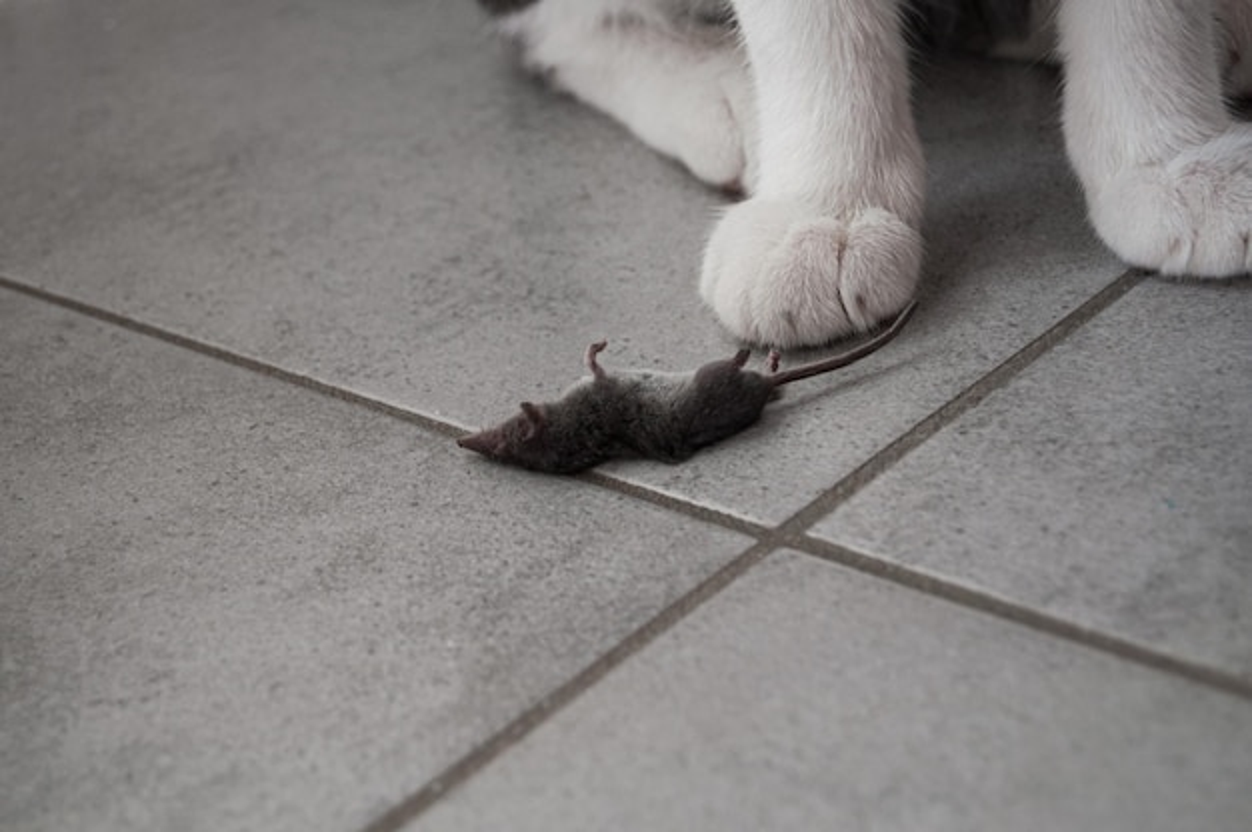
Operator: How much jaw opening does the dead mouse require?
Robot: The dead mouse: about 0.026 metres.
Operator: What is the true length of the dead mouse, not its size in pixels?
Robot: Probably 0.095 metres.
